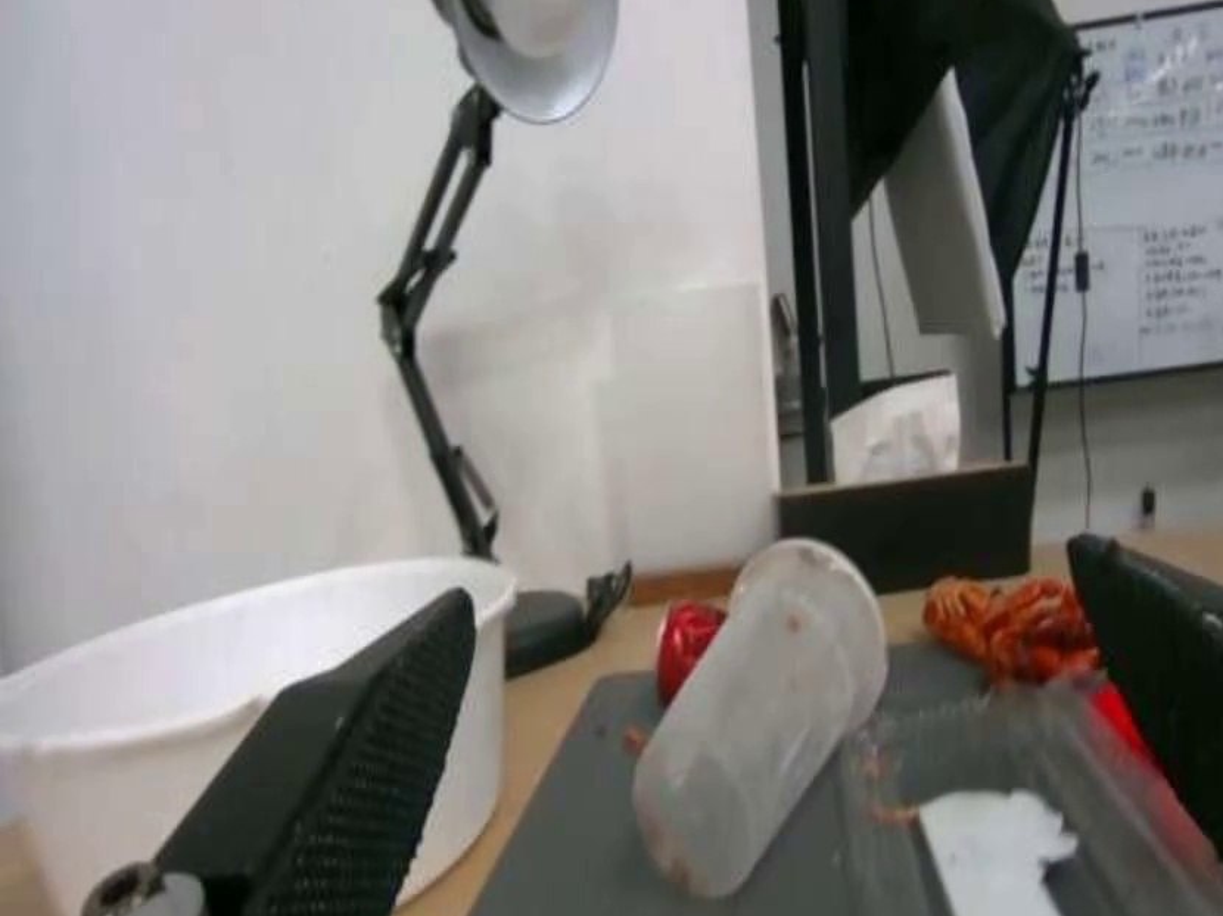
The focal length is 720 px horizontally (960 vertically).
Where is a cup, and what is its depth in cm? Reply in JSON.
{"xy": [768, 716], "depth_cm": 30.2}
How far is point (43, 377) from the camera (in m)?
0.79
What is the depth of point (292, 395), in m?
0.77
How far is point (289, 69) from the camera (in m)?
0.73
